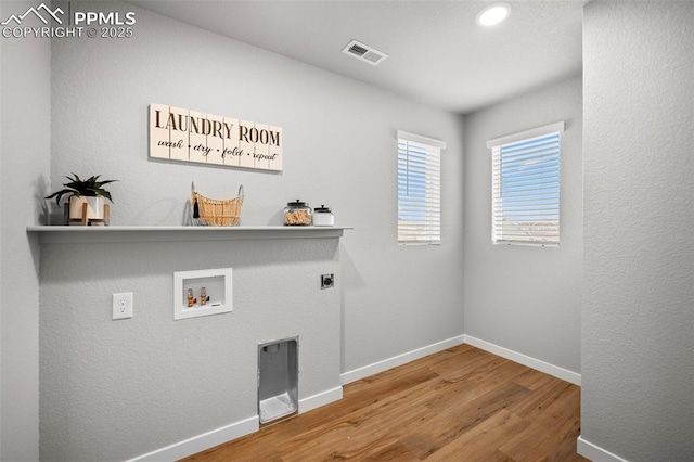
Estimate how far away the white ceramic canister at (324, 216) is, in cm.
221.9
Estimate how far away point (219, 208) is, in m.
1.85
